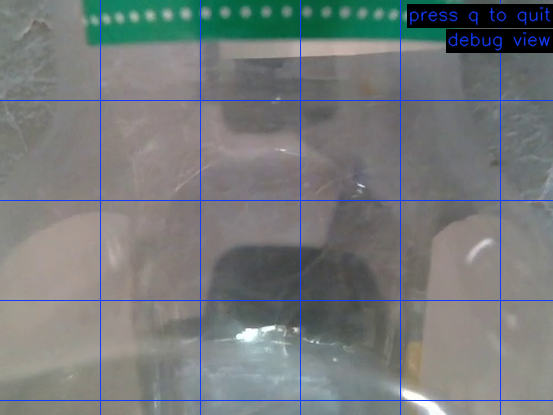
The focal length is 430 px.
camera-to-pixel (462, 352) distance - 8.3 centimetres
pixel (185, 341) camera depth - 9.3 centimetres
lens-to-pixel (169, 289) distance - 9.1 centimetres
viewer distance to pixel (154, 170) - 8.5 centimetres
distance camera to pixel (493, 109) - 7.8 centimetres
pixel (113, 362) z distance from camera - 8.3 centimetres
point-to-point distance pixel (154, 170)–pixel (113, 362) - 3.8 centimetres
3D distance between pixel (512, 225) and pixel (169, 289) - 6.9 centimetres
